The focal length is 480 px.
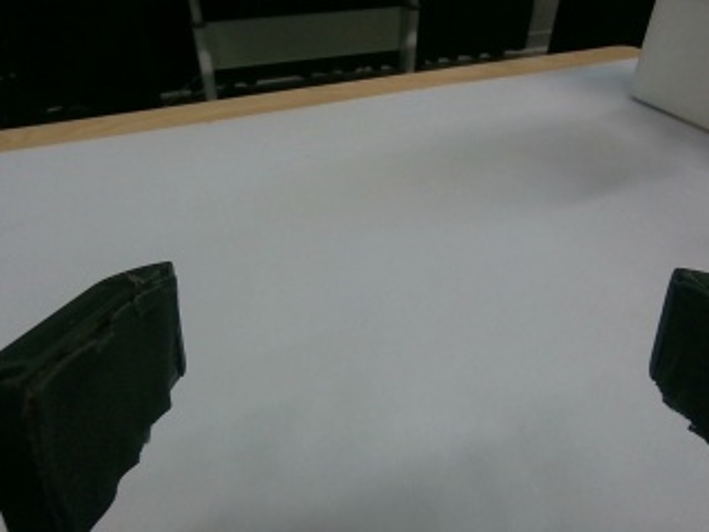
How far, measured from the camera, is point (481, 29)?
2.327m

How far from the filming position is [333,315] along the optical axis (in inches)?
8.75

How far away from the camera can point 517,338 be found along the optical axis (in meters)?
0.213

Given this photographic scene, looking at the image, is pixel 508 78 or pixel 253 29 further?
pixel 253 29

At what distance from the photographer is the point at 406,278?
0.243 m

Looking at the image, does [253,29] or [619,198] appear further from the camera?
[253,29]

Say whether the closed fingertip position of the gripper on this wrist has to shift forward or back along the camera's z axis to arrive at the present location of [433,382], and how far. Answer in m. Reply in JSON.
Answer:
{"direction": "forward", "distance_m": 0.082}

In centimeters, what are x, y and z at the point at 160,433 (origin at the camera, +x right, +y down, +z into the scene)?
(-7.0, 6.1, 17.6)

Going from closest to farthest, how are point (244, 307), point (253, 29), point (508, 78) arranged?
point (244, 307), point (508, 78), point (253, 29)

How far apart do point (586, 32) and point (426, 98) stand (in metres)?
1.247

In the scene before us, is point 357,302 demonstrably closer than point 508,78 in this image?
Yes

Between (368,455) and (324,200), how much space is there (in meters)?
0.169

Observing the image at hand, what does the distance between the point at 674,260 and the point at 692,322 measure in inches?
8.50

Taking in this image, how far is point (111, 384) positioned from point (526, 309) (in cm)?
19.6

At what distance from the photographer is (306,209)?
0.290 meters

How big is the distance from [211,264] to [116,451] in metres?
0.185

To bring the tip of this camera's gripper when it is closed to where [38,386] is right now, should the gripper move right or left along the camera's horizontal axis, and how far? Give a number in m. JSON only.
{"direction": "left", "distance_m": 0.051}

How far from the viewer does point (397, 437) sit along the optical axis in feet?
0.574

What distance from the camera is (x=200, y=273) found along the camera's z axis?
24.4cm

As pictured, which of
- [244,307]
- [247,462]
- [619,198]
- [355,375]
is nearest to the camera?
[247,462]

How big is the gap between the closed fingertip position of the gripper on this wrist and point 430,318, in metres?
0.113

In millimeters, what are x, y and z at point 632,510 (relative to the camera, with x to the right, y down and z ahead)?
(92, 81, 154)

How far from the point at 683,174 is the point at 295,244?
28.2cm

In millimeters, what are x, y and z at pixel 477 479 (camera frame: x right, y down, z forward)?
(42, 73, 163)

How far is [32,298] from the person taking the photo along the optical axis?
22.8 centimetres

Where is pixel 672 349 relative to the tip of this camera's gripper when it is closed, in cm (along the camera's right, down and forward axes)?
(4.2, 0.8, -2.9)

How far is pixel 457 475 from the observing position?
0.164 m
